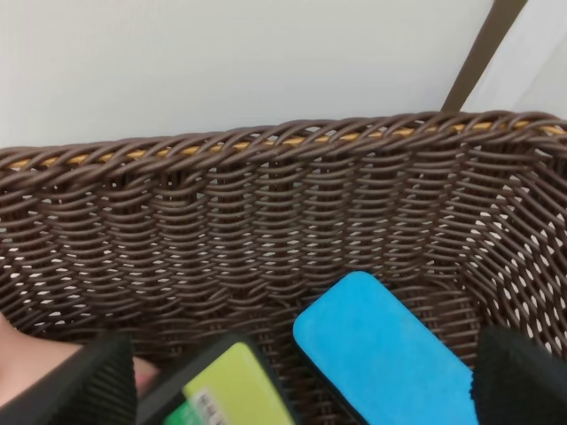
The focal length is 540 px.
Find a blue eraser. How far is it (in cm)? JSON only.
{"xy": [388, 367], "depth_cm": 23.7}
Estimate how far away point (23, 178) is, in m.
0.205
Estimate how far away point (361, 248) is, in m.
0.263
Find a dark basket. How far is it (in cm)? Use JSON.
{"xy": [174, 241], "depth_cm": 24.4}
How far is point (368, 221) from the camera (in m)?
0.251
